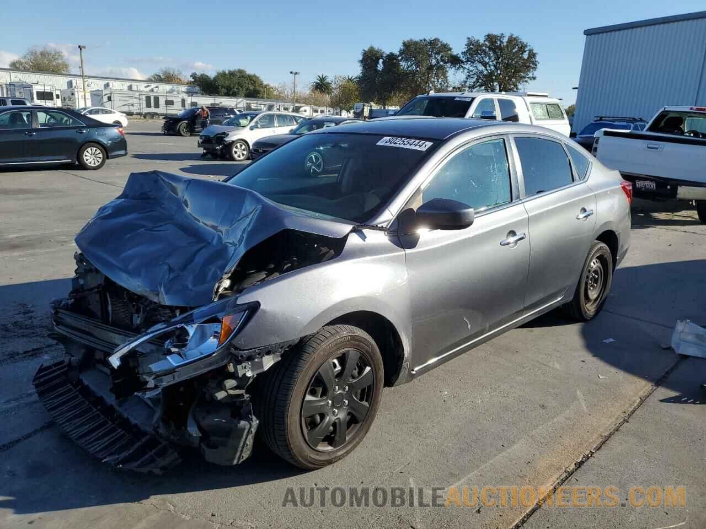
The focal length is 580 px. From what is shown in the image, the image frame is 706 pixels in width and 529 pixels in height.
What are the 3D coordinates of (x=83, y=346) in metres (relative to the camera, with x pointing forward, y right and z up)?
(3.24, -1.51, -0.46)

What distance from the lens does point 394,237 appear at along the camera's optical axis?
3197mm

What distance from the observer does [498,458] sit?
3.15m

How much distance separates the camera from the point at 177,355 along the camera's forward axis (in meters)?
2.50

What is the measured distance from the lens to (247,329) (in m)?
2.52

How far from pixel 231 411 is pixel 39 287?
384 centimetres

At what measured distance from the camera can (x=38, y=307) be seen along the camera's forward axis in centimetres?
498

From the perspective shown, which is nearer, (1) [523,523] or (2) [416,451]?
(1) [523,523]

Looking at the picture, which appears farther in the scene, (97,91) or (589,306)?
(97,91)

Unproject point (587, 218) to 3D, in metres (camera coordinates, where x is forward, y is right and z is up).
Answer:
(4.69, 1.90, 0.37)

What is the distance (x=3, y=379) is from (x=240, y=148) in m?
15.5

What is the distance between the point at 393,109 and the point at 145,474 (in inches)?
748

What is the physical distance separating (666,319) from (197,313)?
4607 mm

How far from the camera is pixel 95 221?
3482 mm

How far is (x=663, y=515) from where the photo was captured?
2.78 metres

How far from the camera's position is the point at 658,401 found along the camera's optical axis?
12.7 ft

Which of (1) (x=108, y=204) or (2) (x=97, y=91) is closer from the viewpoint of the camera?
(1) (x=108, y=204)

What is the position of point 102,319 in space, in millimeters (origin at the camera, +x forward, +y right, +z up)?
(3197, -1380, -306)

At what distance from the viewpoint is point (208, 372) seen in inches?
101

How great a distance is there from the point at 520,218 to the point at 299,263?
1764 mm

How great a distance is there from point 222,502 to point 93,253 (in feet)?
5.02

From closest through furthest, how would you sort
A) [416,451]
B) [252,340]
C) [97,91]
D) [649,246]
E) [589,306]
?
1. [252,340]
2. [416,451]
3. [589,306]
4. [649,246]
5. [97,91]

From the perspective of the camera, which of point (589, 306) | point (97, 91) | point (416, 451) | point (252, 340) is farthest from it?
point (97, 91)
